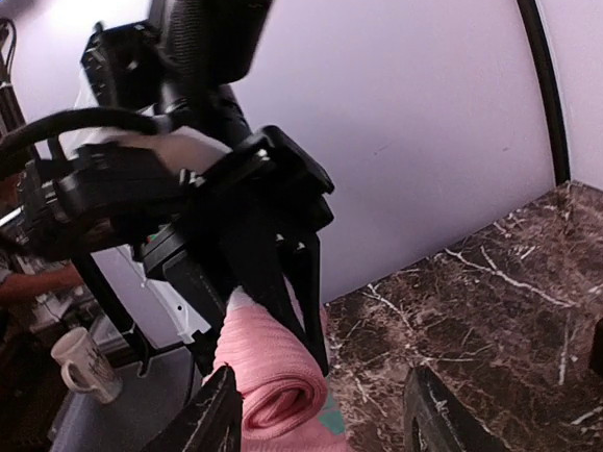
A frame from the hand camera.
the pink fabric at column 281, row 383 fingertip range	0.8 in
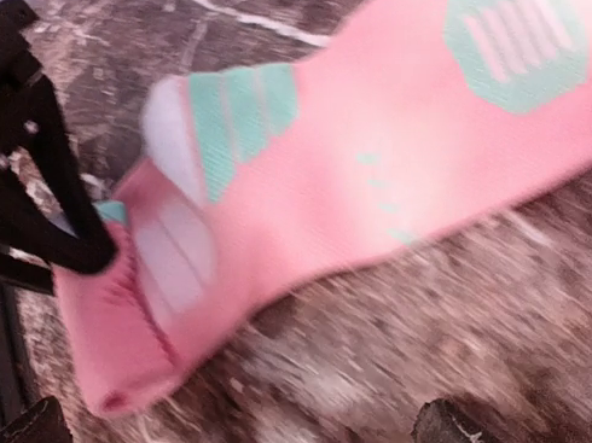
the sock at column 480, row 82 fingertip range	4.5 in
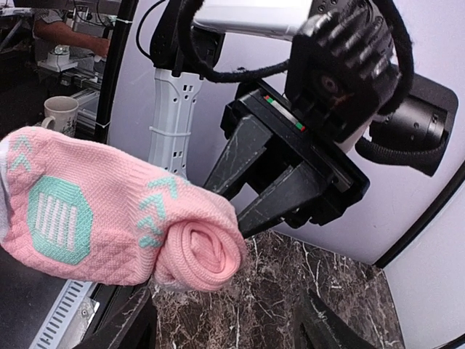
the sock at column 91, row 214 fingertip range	2.8 in
